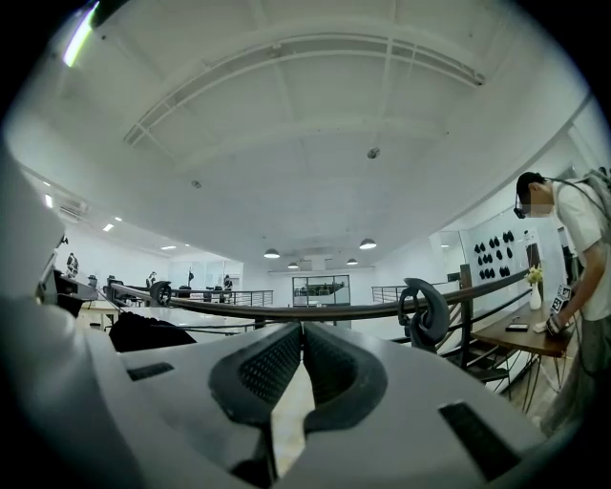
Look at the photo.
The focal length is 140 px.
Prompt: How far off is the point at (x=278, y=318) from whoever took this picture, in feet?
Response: 2.6 ft

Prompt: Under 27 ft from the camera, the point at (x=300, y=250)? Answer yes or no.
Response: Yes

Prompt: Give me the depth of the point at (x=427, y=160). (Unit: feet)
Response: 6.8 ft

